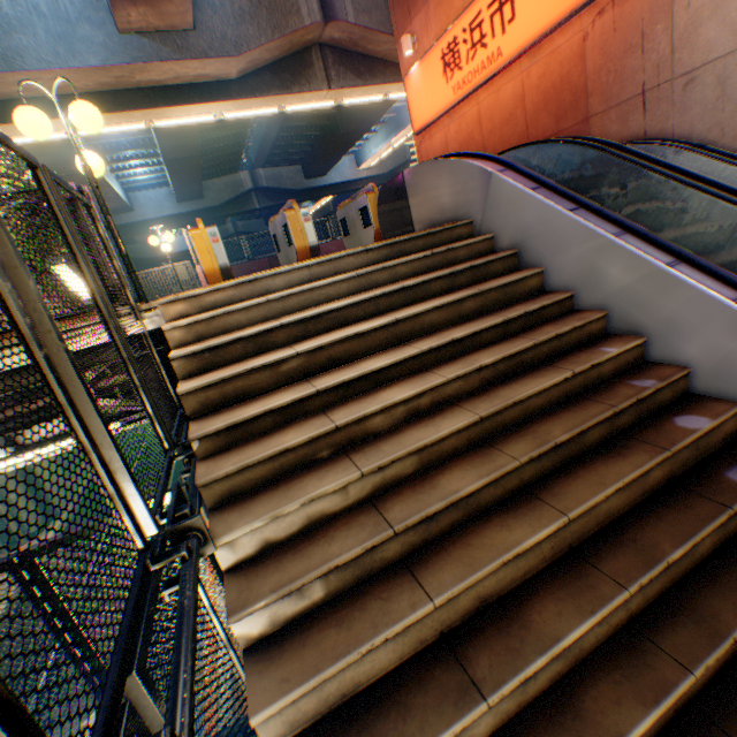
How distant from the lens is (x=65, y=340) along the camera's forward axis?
187 centimetres

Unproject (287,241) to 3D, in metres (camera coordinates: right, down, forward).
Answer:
(-1.68, -2.63, 7.61)

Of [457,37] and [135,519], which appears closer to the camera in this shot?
[135,519]

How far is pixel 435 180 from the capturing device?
17.6 ft

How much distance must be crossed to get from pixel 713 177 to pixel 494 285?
4652mm

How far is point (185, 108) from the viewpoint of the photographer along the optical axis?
12977 mm

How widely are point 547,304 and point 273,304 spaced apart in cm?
287

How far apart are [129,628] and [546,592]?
2157 mm

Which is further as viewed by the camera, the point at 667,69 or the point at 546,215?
the point at 667,69

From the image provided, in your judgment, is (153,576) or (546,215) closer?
(153,576)

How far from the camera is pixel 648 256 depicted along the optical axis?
3.32 meters

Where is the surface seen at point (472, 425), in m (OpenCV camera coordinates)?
(0.81, 0.44, 2.86)

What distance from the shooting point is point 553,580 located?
7.38ft

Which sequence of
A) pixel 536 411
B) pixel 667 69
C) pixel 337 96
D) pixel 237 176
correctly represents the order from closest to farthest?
pixel 536 411
pixel 667 69
pixel 337 96
pixel 237 176

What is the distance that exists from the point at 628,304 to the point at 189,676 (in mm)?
4159

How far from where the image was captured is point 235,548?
7.50ft

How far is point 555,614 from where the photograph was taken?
2062 mm

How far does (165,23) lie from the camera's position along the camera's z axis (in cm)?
1088

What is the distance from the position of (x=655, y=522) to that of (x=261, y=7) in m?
16.8

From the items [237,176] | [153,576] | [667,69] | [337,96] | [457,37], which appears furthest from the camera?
[237,176]

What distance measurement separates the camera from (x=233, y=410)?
3037mm

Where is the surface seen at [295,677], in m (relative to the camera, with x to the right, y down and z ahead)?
(-0.36, 1.52, 1.82)

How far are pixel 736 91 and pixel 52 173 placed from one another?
8.64 m
